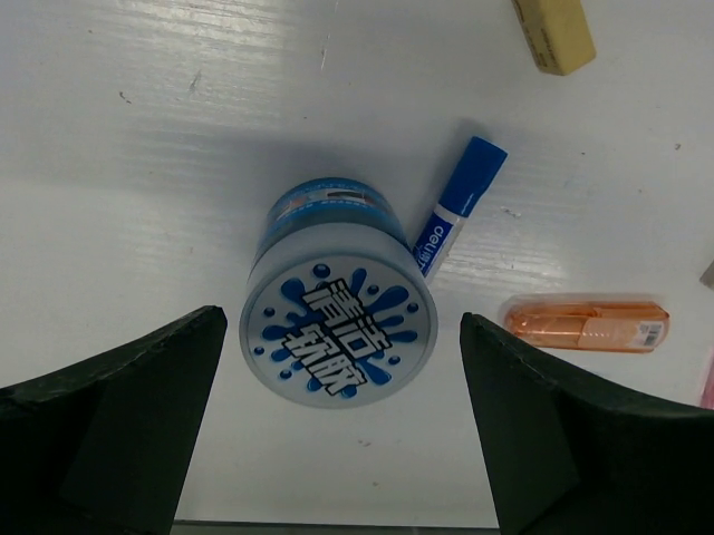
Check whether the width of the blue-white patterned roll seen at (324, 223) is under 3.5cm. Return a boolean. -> false
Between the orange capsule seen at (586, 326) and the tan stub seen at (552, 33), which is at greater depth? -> orange capsule
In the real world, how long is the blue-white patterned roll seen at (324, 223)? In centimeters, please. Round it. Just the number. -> 9
